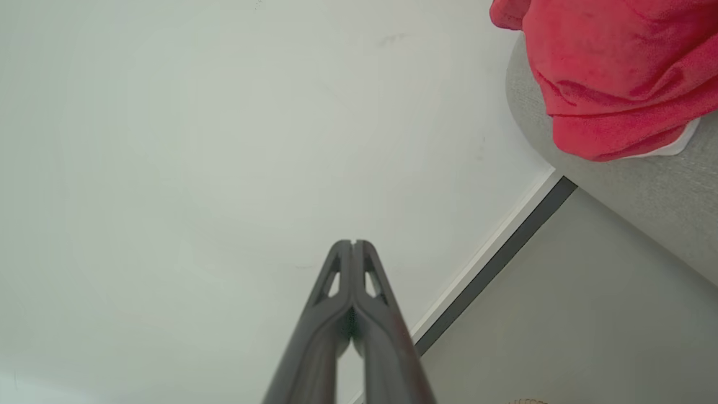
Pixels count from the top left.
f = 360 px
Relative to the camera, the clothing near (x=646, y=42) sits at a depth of 16.8 centimetres.
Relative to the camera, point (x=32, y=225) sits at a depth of 60.1 centimetres.
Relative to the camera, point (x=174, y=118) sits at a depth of 54.4 centimetres.
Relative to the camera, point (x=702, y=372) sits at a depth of 37.8 centimetres.
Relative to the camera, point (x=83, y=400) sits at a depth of 82.3 centimetres.
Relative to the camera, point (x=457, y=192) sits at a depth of 64.7 centimetres.
